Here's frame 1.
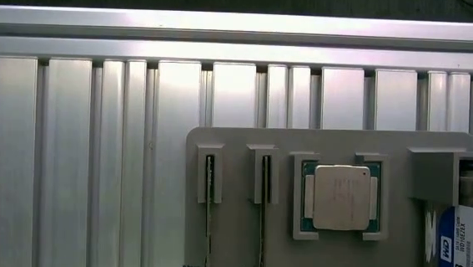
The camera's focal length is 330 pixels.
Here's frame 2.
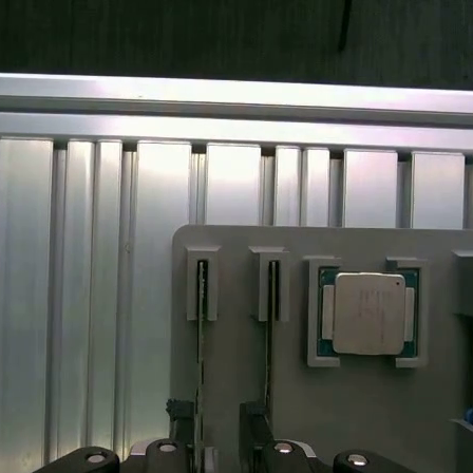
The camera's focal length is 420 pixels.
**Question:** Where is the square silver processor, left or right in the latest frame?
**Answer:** Right

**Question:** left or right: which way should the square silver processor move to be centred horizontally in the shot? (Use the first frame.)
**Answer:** Left

